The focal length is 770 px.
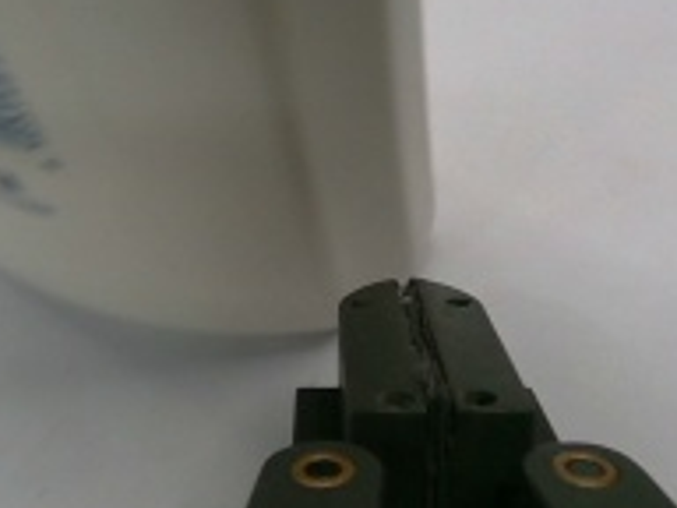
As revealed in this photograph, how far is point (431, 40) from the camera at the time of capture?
0.553 ft

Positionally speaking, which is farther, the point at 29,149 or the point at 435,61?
the point at 435,61

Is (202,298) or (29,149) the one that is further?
(202,298)

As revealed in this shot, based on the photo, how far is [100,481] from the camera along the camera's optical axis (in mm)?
124

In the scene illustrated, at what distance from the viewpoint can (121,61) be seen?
0.269 ft

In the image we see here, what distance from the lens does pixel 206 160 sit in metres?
0.10

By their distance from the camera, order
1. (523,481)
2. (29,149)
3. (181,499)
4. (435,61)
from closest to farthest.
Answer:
1. (523,481)
2. (29,149)
3. (181,499)
4. (435,61)

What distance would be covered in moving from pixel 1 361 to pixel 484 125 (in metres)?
0.10

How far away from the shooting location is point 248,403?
0.422 feet

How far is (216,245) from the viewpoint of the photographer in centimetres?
11.0

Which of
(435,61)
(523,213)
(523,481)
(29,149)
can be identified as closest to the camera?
(523,481)

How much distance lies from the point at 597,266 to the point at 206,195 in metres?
0.07

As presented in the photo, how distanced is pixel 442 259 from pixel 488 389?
0.06 metres

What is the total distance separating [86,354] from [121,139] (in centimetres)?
5.8

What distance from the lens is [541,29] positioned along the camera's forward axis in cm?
16.8

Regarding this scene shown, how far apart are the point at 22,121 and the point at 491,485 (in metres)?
0.07

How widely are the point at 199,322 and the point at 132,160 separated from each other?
4.4 centimetres

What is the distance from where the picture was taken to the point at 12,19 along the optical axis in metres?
0.08

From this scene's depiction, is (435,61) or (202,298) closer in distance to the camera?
(202,298)

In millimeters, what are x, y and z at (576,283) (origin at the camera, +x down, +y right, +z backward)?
(5, 42, -136)

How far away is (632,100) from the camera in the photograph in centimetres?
15.6

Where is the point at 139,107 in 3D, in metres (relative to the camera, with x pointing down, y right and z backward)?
(-0.016, -0.022, -0.087)

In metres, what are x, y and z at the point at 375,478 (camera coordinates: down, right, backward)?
(0.020, 0.003, -0.068)
